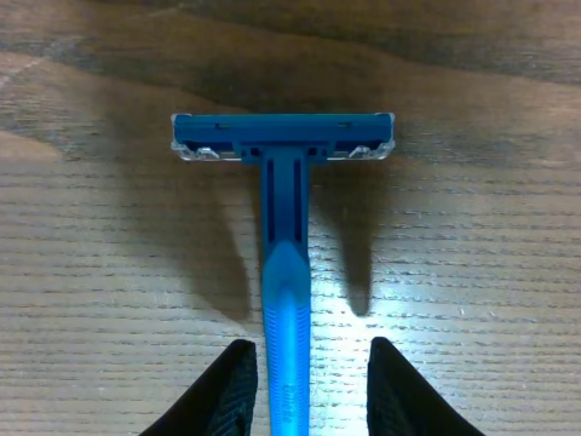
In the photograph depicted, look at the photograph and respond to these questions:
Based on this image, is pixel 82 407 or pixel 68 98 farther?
pixel 82 407

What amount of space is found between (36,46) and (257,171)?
0.049 meters

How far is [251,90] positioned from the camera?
0.080 m

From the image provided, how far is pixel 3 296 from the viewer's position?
0.335 feet

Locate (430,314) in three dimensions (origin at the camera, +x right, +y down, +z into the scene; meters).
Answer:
(0.037, 0.026, 0.104)

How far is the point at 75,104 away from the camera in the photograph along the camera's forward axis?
82mm

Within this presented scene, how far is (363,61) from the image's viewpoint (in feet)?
0.255

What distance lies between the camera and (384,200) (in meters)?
0.090

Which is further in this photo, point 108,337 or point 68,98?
point 108,337

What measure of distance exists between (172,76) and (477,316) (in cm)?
9.6

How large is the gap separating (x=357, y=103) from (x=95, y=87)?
0.054 metres

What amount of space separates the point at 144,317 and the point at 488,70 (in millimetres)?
100

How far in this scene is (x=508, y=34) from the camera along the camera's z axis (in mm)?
75

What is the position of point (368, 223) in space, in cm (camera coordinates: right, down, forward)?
(1.9, 0.1, 9.3)

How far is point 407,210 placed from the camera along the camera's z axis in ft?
0.299

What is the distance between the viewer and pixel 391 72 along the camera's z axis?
3.10 inches
